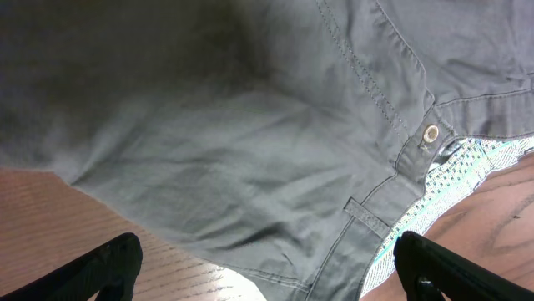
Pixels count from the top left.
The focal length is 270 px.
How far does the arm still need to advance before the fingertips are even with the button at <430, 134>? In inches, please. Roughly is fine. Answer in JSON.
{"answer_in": 6}
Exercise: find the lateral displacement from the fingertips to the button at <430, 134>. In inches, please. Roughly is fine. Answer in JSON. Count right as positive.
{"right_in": 5}
